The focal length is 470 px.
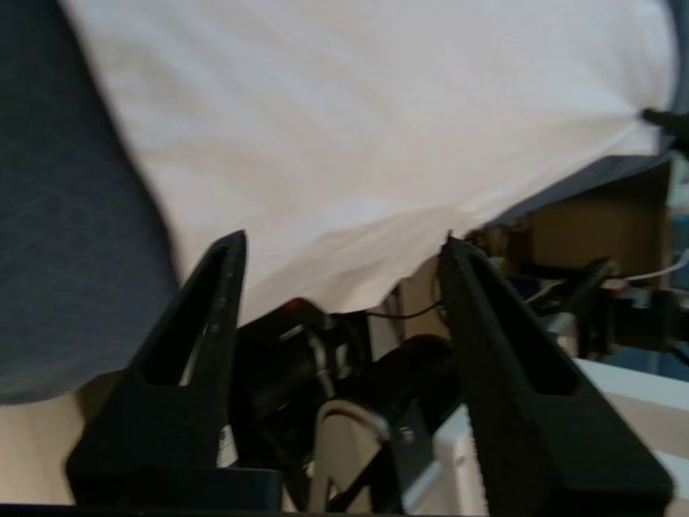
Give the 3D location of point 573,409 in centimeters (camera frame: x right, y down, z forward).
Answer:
(4.0, 2.7, 8.5)

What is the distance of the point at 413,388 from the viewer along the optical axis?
0.51 m

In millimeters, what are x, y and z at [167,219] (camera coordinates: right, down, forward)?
(-56, -12, 145)

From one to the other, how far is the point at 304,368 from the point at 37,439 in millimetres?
412

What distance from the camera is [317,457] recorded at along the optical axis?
568mm

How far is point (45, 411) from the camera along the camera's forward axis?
0.65 metres

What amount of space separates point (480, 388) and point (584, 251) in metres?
1.63

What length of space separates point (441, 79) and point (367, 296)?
15.8 cm

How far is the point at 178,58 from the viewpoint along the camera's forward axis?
0.13m

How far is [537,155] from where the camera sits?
0.40 metres

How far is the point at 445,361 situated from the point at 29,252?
1.579 ft

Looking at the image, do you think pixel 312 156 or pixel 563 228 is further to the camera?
pixel 563 228

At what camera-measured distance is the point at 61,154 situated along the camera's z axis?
0.411ft

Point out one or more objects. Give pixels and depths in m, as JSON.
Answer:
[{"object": "T-shirt", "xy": [348, 143], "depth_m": 0.204}]

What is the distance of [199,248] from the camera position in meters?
0.16

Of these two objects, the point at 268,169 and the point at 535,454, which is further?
the point at 268,169

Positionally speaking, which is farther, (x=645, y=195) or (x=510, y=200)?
(x=645, y=195)

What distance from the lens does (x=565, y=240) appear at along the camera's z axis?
5.249ft
